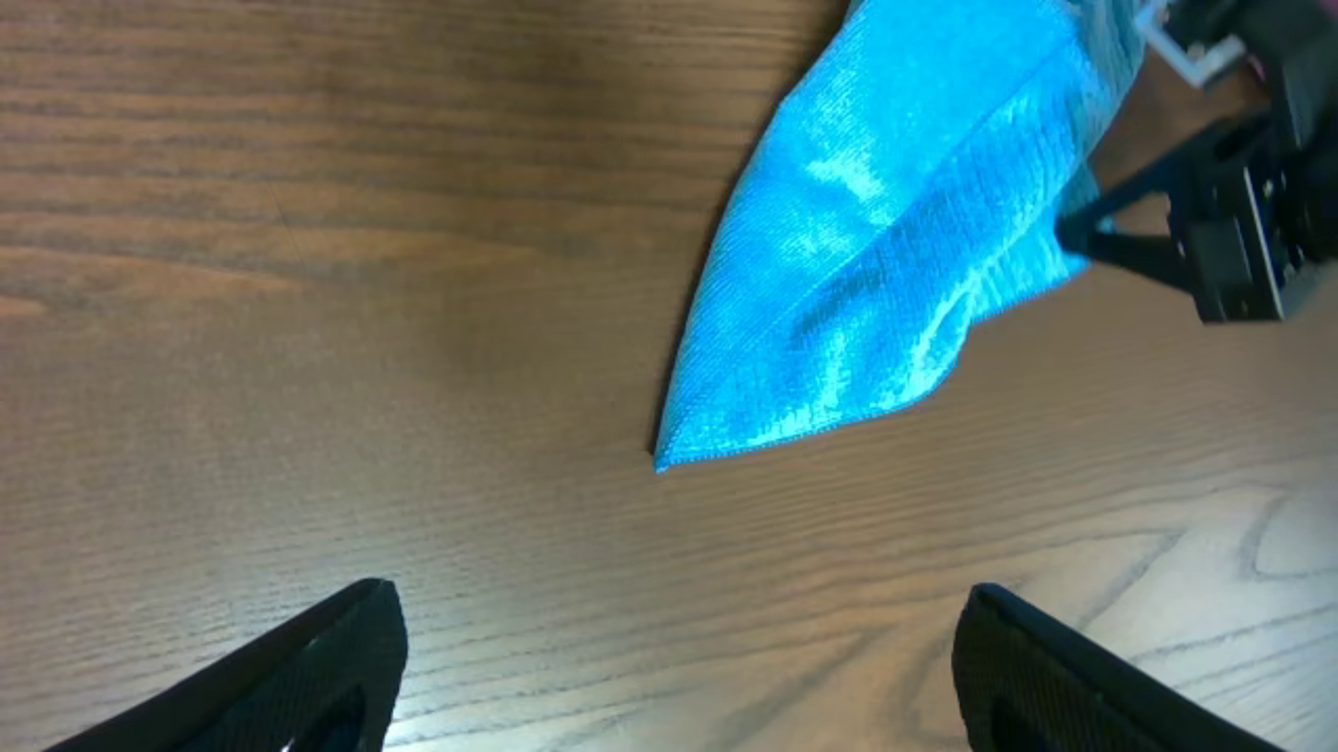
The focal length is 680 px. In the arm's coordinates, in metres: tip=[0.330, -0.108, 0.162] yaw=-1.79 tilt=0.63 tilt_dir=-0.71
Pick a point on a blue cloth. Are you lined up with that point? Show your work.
Blue cloth: at (912, 178)
Going straight down, the gripper lands at: (526, 504)
Error right in the image ≈ 0.159 m
Error up in the image ≈ 0.139 m
Image right, in the arm's axes = (cos(yaw), sin(yaw)) = (cos(-1.79), sin(-1.79)) = (-0.217, -0.976)
Image up, in the arm's axes = (-sin(yaw), cos(yaw)) = (0.976, -0.217)
Move = error right × image right + error up × image up = 0.159 × (-0.217, -0.976) + 0.139 × (0.976, -0.217) = (0.101, -0.185) m
New position = tip + move = (0.330, -0.108) + (0.101, -0.185) = (0.431, -0.293) m
Length of the move = √(0.101² + (-0.185)²) = 0.211 m
Lined up (within 0.02 m)? 0.211 ≥ 0.02, so no
